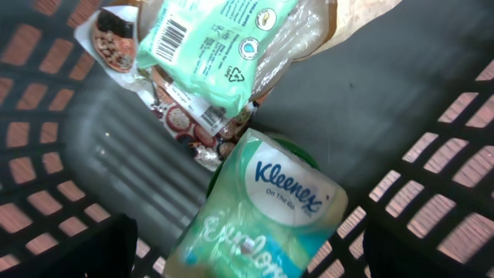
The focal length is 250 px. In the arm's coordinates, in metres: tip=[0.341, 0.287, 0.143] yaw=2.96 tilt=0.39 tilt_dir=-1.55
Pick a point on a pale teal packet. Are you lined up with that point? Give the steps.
Pale teal packet: at (210, 37)
Going straight down, the gripper lands at: (246, 221)
Error right in the image ≈ -0.029 m
Error up in the image ≈ 0.092 m
Image right, in the arm's axes = (cos(yaw), sin(yaw)) = (cos(2.96), sin(2.96)) = (-0.984, 0.181)
Image up, in the arm's axes = (-sin(yaw), cos(yaw)) = (-0.181, -0.984)
Move = error right * image right + error up * image up = -0.029 * (-0.984, 0.181) + 0.092 * (-0.181, -0.984) = (0.012, -0.096) m
Goal = tip + move = (0.341, 0.287) + (0.012, -0.096) = (0.353, 0.191) m
Length of the move = sqrt(0.012^2 + (-0.096)^2) = 0.097 m
Lined up (within 0.02 m)? 0.097 >= 0.02, so no
